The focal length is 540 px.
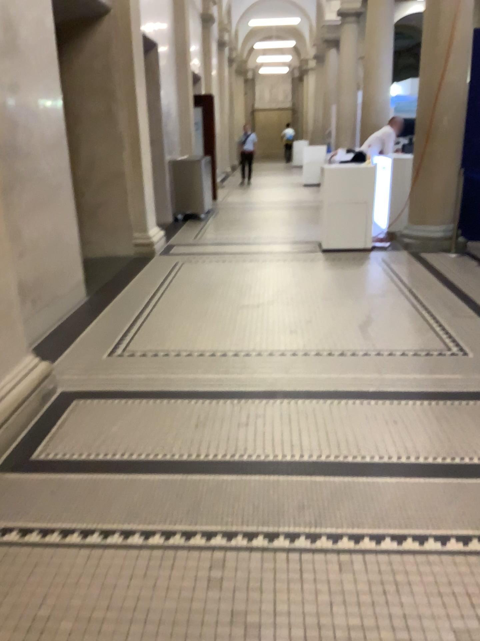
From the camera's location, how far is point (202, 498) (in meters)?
2.20

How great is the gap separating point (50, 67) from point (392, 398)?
3497 millimetres

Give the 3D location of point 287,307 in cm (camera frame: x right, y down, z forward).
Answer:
(41, -5, 458)

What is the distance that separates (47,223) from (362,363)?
2578 mm

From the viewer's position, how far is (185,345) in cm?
385

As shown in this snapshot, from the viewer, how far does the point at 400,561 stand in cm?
180

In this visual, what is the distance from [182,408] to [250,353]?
2.79ft

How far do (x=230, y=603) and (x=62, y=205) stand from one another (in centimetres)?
367

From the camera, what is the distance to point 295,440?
8.63ft

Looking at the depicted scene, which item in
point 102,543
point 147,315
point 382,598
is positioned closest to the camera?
point 382,598

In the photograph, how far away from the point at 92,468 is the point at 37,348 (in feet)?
5.42

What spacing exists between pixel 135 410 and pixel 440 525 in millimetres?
1644

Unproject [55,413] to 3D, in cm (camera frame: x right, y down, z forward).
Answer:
(-100, 54, 293)

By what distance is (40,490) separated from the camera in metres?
2.29

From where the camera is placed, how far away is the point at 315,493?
7.31 feet

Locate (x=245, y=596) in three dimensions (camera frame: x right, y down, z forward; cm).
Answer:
(2, 92, 176)

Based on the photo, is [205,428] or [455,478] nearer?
[455,478]

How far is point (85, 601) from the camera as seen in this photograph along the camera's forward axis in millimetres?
1750

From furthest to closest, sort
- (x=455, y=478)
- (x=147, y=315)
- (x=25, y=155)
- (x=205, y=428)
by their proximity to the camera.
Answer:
(x=147, y=315) > (x=25, y=155) > (x=205, y=428) > (x=455, y=478)

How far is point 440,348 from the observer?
3.67 m

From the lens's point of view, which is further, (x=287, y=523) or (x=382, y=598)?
(x=287, y=523)

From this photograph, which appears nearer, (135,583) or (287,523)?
(135,583)

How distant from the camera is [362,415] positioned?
285 cm
